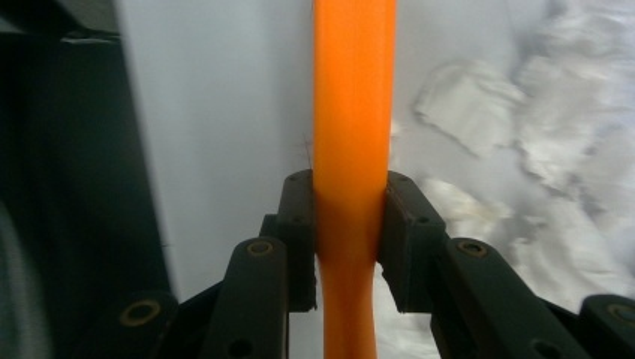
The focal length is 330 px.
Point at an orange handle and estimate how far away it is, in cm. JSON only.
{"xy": [354, 21], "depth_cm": 7.9}
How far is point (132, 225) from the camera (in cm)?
17.3
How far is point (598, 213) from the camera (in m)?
0.16
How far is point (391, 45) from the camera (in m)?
0.08
